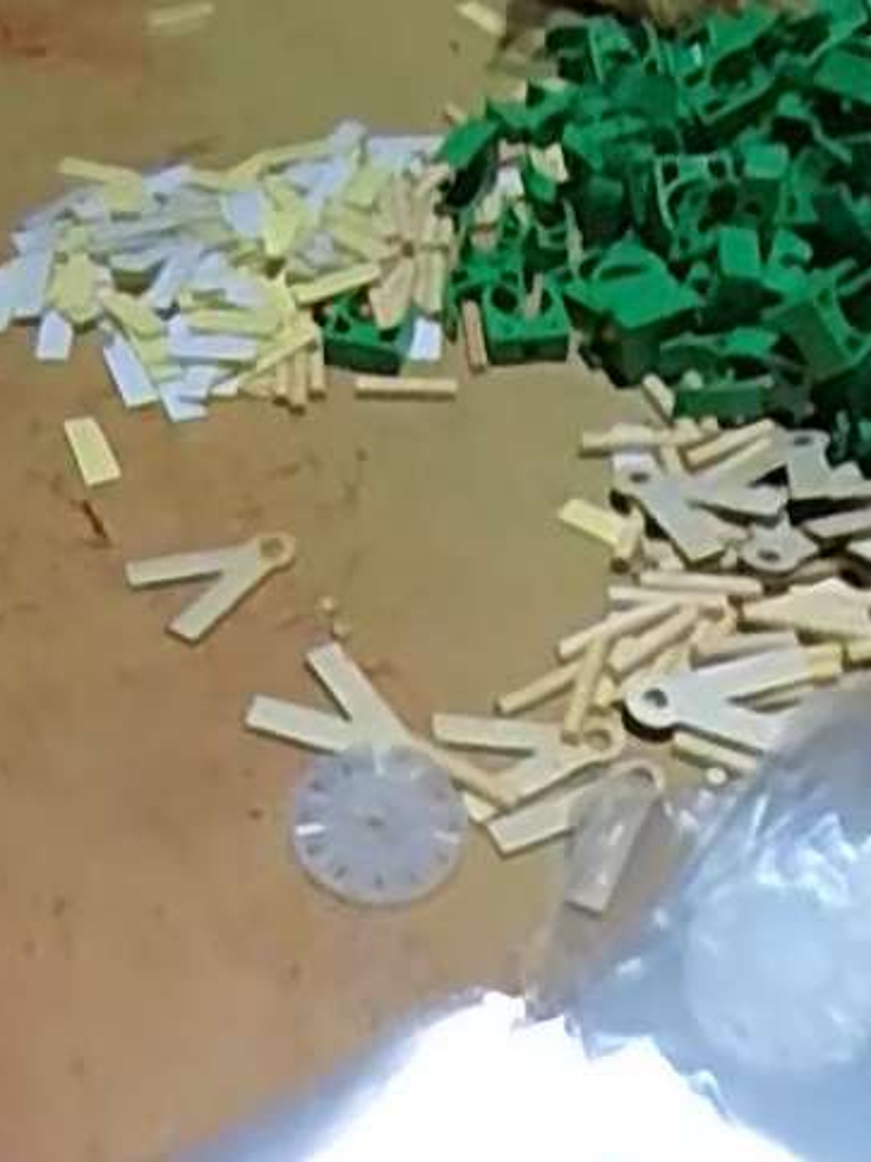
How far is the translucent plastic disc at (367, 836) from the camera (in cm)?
38.8
